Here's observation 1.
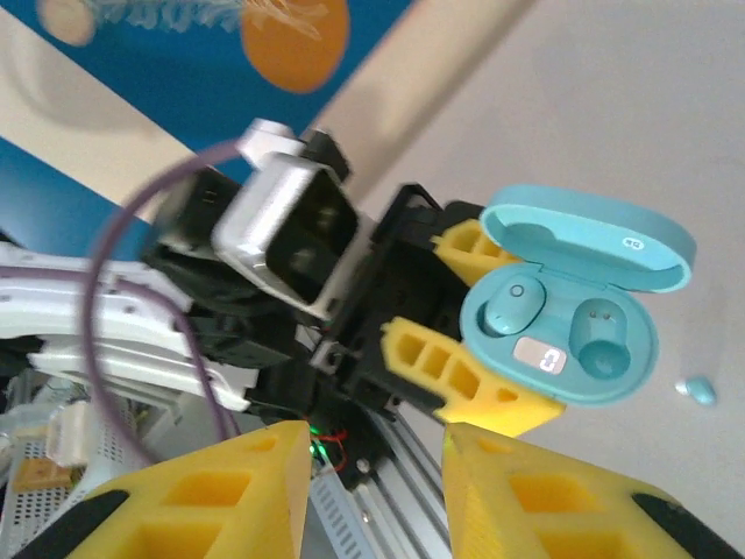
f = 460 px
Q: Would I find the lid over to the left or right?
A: Right.
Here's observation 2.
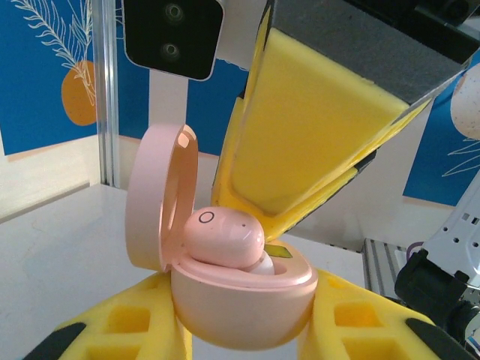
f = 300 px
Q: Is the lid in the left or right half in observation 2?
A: Left.
